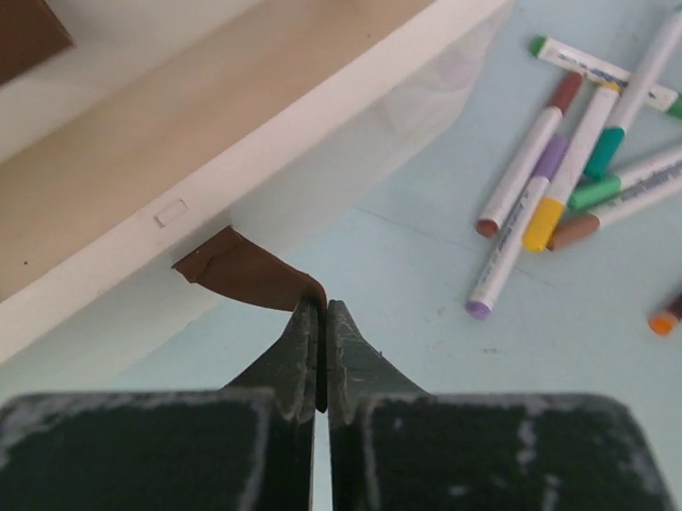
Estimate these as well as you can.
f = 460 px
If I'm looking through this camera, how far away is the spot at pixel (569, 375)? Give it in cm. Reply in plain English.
Close to 25.4 cm.
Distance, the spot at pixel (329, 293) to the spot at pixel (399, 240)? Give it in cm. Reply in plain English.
It's about 5.2 cm.
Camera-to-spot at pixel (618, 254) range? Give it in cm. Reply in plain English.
27.0 cm, roughly.
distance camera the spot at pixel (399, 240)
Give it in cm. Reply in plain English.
Looks like 27.2 cm.
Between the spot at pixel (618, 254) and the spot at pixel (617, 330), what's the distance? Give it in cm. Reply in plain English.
4.5 cm
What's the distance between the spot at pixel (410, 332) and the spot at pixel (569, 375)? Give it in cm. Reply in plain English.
Somewhere around 9.0 cm.
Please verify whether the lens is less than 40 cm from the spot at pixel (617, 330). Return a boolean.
True
